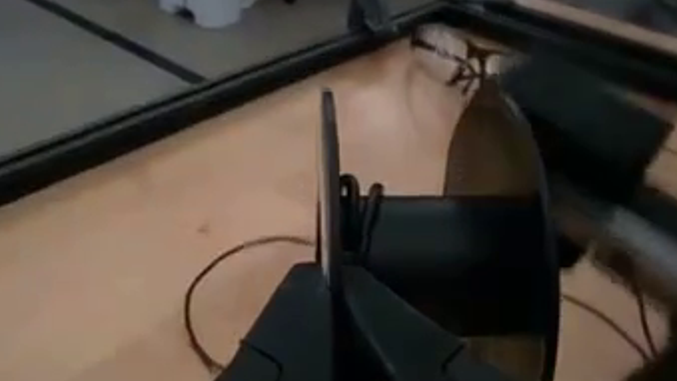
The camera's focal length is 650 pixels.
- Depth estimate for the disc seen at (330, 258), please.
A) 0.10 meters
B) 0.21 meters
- A
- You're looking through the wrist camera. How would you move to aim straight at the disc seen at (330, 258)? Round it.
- Left 0.00 meters and up 0.01 meters
